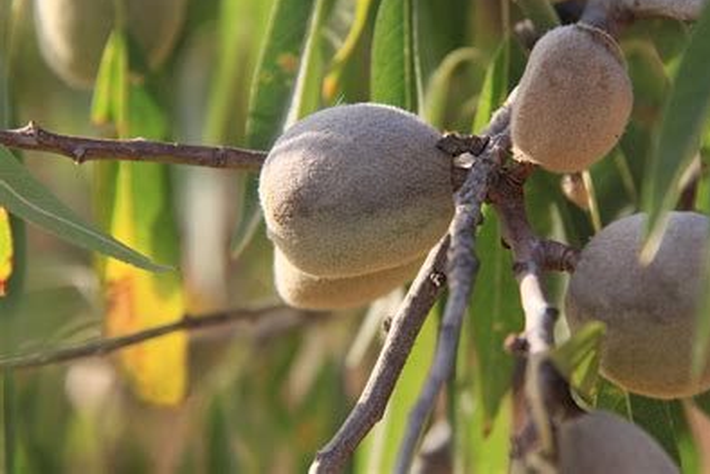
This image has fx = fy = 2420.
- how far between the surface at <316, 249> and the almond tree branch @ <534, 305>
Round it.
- 5 cm.
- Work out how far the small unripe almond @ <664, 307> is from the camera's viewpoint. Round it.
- 41 cm.
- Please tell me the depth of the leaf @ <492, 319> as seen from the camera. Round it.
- 51 cm.
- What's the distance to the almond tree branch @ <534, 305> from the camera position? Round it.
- 39 cm.
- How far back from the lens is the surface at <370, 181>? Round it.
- 42 cm.
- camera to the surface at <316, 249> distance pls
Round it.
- 42 cm.
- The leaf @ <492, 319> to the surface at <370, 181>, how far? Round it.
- 10 cm.
